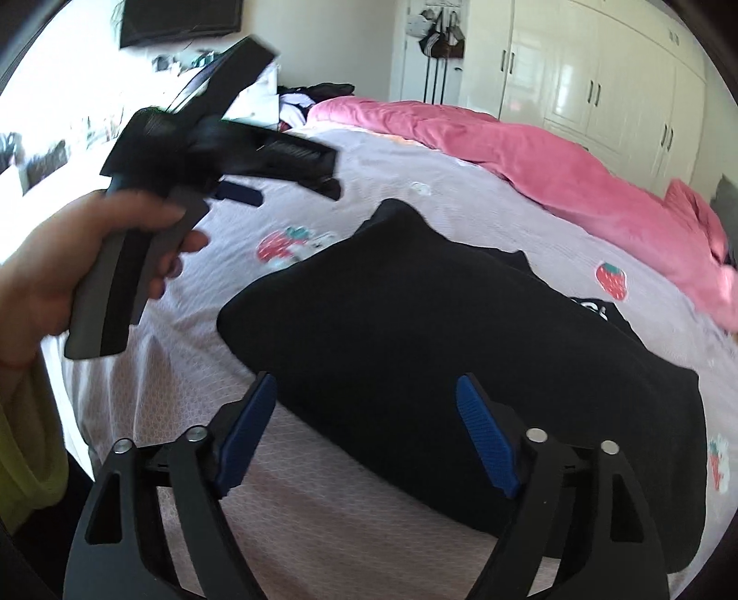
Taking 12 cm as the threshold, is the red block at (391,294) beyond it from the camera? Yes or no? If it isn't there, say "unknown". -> unknown
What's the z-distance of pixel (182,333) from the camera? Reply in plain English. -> I'd say 17.3 cm.
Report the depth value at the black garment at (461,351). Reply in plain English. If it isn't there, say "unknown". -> 17.0 cm or so.
